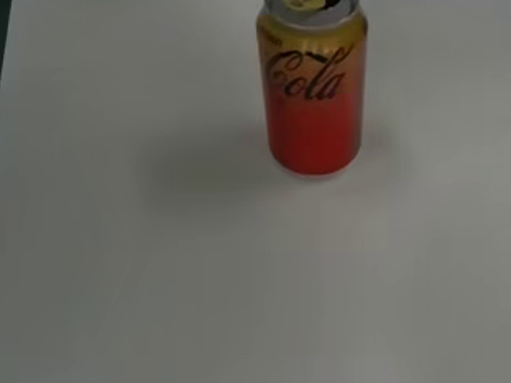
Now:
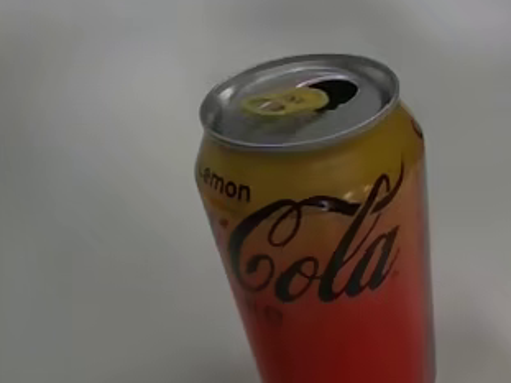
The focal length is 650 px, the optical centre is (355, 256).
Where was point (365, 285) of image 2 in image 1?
[326, 95]
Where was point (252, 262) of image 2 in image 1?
[276, 73]
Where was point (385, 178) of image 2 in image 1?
[342, 48]
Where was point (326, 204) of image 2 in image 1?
[314, 56]
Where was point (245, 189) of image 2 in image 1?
[279, 41]
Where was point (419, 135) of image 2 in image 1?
[366, 27]
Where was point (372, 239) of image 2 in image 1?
[332, 75]
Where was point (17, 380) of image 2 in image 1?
[128, 110]
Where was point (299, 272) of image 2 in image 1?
[297, 83]
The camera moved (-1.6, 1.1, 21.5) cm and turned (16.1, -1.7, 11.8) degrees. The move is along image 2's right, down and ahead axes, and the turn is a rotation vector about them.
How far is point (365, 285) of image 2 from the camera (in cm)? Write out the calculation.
In image 1: (326, 95)
Lens distortion: small
Corrected for the turn = (326, 95) rotated by (-16.1, 1.7, -11.8) degrees = (333, 287)
Shift in x = 333 - 365 = -32 px
Pixels from centre = 333 - 355 = -22 px
Depth = (focal length × move right - pixels from centre × move ahead) / shift = (650 × (-1.6) - (-22) × 21.5) / (-32) = (-1040 - (-473)) / (-32) = -567 / (-32) = 17.7 cm
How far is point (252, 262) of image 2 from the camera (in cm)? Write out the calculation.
In image 1: (276, 73)
Lens distortion: small
Corrected for the turn = (276, 73) rotated by (-16.1, 1.7, -11.8) degrees = (282, 276)
Shift in x = 282 - 252 = 30 px
Pixels from centre = 282 - 355 = -73 px
Depth = (focal length × move right - pixels from centre × move ahead) / shift = (650 × (-1.6) - (-73) × 21.5) / 30 = (-1040 - (-1569.5)) / 30 = 529.5 / 30 = 17.6 cm
